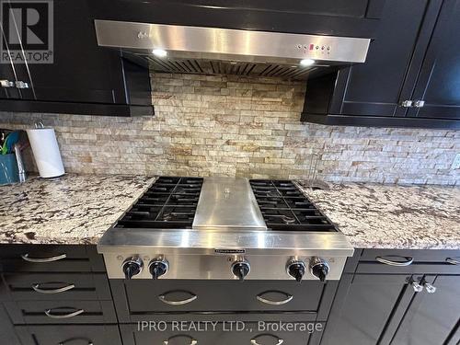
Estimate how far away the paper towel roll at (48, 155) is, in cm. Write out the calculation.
Edges: (39, 128), (53, 177)
Physical span ≈ 31.6 cm
Apparent span = √((53 − 39)² + (177 − 128)²) = 51 px
Focal length ≈ 200 px
Depth = focal length × physical span / apparent span = 200 × 31.6 / 51 = 123.9 cm
